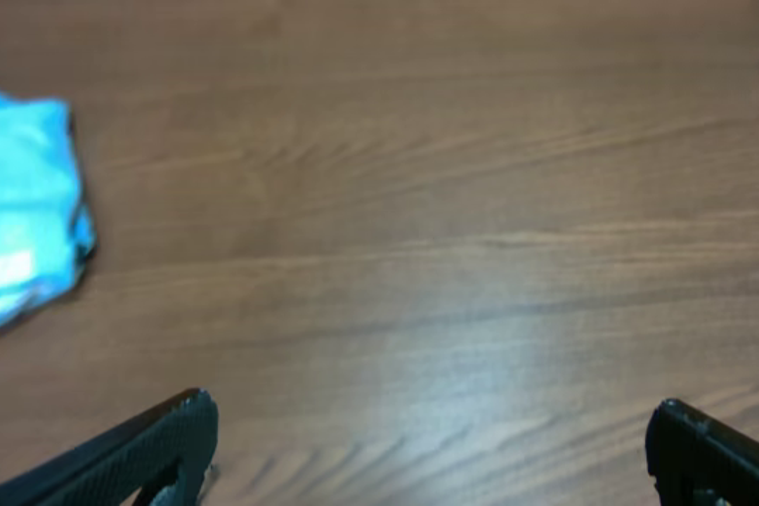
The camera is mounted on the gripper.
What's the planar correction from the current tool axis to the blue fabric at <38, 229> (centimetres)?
Left by 30.0 centimetres, then down by 6.1 centimetres.
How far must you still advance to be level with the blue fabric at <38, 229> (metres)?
0.243 metres.
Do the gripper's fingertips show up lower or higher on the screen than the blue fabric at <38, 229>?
Lower.
